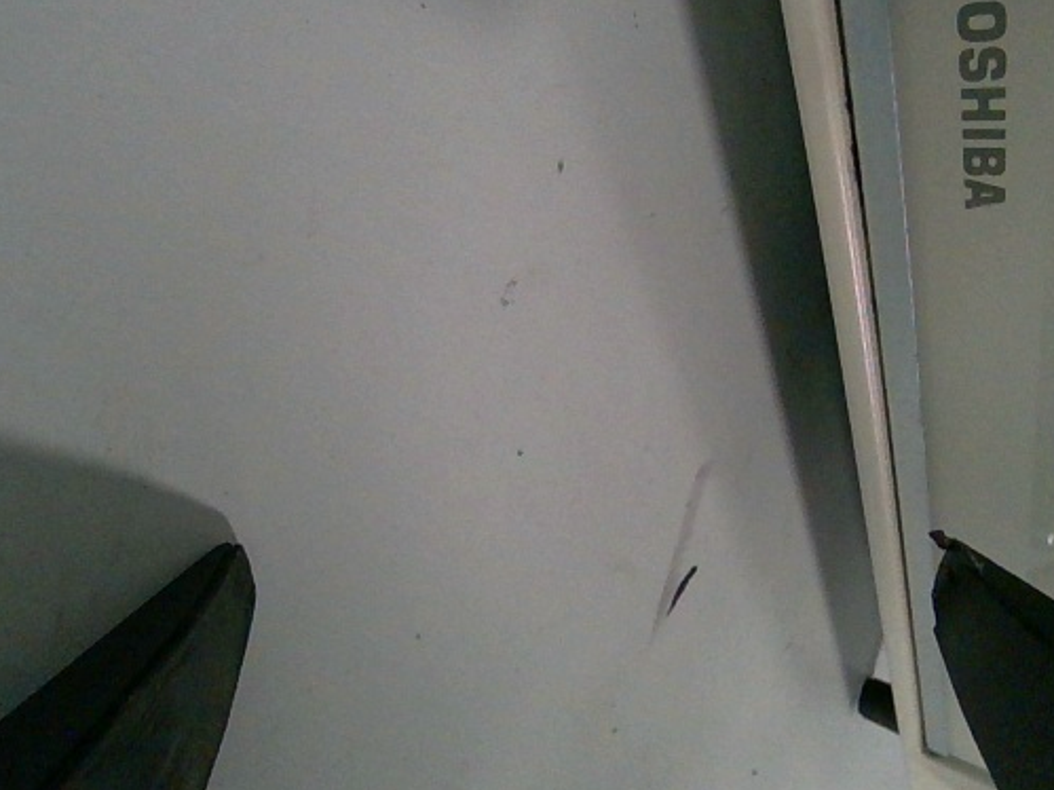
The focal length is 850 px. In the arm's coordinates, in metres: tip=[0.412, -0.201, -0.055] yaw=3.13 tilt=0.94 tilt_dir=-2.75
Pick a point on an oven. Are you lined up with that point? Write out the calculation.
Oven: at (993, 406)
Going straight down, the gripper lands at: (416, 504)
Gap right in the image ≈ 0.104 m
Gap up in the image ≈ 0.005 m
Image right, in the arm's axes = (cos(yaw), sin(yaw)) = (cos(3.13), sin(3.13)) = (-1.000, 0.012)
Image up, in the arm's axes = (-sin(yaw), cos(yaw)) = (-0.012, -1.000)
Move = gap right × image right + gap up × image up = 0.104 × (-1.000, 0.012) + 0.005 × (-0.012, -1.000) = (-0.104, -0.004) m
New position = tip + move = (0.412, -0.201) + (-0.104, -0.004) = (0.308, -0.205) m
Length of the move = √((-0.104)² + (-0.004)²) = 0.104 m
Lined up (within 0.02 m)? 0.104 ≥ 0.02, so no
